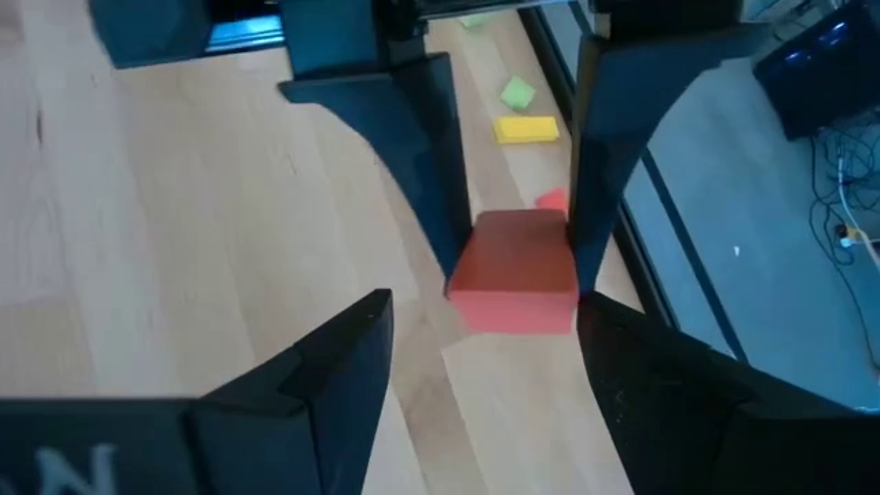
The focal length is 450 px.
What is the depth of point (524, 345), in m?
0.416
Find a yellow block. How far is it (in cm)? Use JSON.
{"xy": [517, 129], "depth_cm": 47.7}
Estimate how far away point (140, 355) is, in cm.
30.2
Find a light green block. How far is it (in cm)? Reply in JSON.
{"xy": [517, 95], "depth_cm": 49.2}
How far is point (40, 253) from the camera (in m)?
0.297
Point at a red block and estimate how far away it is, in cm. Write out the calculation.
Location: (514, 277)
Endpoints: (454, 272), (575, 272)
Size in the image = 575 - 454 = 121 px
Actual size ≈ 3.2 cm
Depth = focal length · actual size / size in the image = 450 · 3.2 / 121 = 11.9 cm
